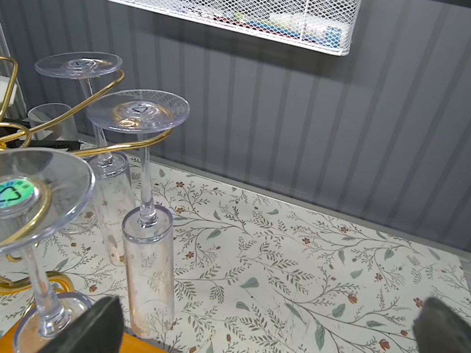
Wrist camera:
Determine whether the stem near x=54, y=316 is positioned to the right of the gripper in the frame. Yes or no? Answer: No
Advance the TCP 100mm along its approach direction: would it remain short of the stem near x=54, y=316? Yes or no? Answer: No
